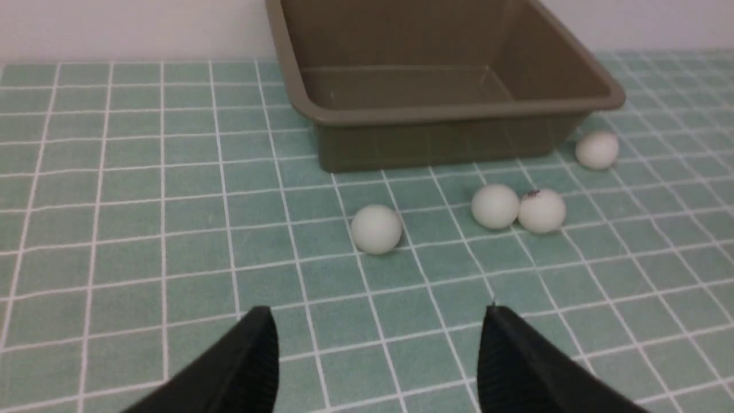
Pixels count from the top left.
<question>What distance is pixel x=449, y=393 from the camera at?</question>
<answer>~13.7 in</answer>
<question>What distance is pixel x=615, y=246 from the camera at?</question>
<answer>~19.0 in</answer>
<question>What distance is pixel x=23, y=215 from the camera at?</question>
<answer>~15.1 in</answer>
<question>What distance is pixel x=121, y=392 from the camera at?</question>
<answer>~12.2 in</answer>
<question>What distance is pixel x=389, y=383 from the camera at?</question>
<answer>~13.6 in</answer>
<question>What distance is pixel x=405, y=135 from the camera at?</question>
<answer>~16.6 in</answer>
